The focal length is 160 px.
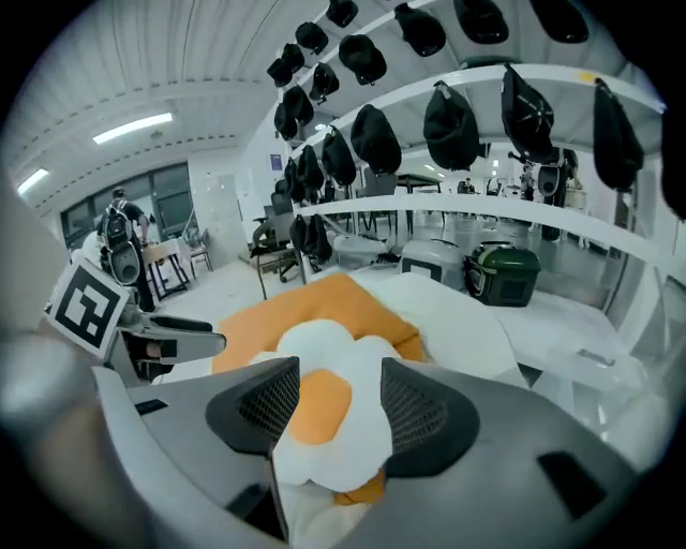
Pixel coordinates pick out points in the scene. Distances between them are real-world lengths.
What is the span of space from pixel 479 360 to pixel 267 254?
1222 mm

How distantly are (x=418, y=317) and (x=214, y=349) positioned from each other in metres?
0.443

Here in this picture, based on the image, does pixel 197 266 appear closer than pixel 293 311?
No

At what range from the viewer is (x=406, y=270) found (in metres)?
0.823

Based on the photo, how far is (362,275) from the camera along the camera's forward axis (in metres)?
1.051

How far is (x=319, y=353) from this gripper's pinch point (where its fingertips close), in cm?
18.8

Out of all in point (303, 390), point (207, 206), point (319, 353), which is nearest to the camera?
point (303, 390)

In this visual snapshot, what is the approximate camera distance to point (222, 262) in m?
2.791

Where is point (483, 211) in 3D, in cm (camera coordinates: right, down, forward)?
(38.7, -18.1, 32.9)

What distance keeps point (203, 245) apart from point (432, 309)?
355.7 centimetres

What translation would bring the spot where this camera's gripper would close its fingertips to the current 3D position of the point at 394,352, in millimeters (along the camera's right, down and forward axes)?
(107, 79, 162)

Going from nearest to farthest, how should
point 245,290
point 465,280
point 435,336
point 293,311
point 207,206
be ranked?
point 435,336
point 293,311
point 465,280
point 245,290
point 207,206

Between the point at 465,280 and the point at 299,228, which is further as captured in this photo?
the point at 299,228

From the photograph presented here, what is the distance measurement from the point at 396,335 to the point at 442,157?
478 mm

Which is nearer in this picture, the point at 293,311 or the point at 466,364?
the point at 466,364

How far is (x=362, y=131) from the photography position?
0.402 m

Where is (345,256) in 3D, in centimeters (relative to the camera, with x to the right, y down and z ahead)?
(4.3, -15.6, 110.9)

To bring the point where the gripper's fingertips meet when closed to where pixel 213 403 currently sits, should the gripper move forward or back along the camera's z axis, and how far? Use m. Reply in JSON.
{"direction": "back", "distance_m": 0.061}

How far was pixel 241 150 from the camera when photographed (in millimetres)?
2738

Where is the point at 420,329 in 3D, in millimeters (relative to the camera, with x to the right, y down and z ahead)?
(209, 130, 380)

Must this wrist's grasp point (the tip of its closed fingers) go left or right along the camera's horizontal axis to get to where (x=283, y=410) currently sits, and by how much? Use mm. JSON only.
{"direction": "left", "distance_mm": 30}

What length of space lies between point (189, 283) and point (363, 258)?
2.723m

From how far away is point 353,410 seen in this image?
20.2 centimetres

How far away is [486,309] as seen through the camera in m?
0.301

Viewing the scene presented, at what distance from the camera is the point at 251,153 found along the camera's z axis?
114.31 inches

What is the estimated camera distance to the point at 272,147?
3247mm

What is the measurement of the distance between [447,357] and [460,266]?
22.04 inches
